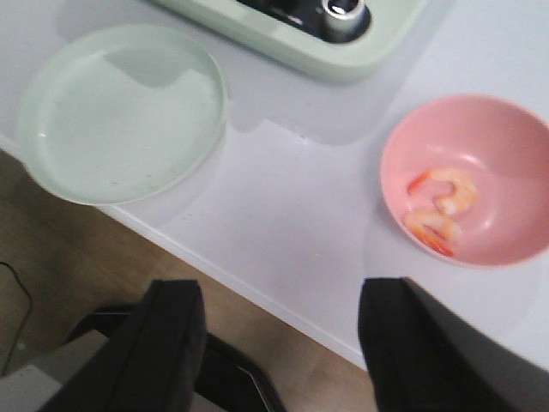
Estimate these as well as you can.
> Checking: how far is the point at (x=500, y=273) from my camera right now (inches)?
13.2 in
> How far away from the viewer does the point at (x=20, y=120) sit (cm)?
37.8 cm
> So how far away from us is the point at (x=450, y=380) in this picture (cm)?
7.9 cm
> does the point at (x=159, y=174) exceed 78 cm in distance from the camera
No
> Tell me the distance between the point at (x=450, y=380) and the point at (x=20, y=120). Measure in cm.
40.7 cm
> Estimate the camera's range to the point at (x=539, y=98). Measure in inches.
15.2 in
